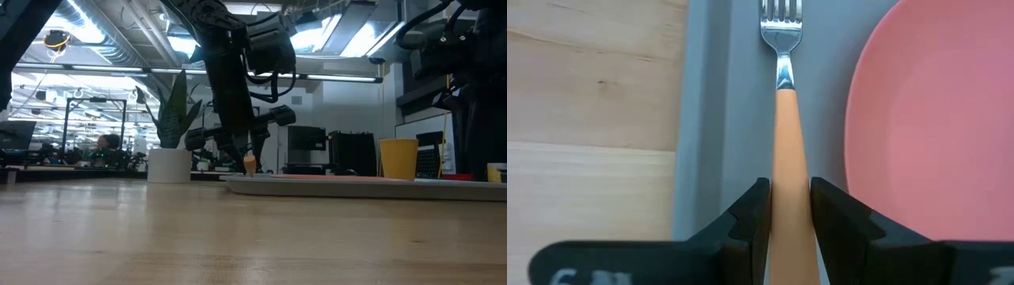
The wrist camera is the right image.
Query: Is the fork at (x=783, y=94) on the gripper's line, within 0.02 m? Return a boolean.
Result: False
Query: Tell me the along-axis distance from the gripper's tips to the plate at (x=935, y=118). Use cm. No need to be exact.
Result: The plate at (x=935, y=118): 8 cm.
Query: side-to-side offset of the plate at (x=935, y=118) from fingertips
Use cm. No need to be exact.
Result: Just about 11 cm right.
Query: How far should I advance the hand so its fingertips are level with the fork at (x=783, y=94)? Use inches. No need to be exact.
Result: It's 1 in.
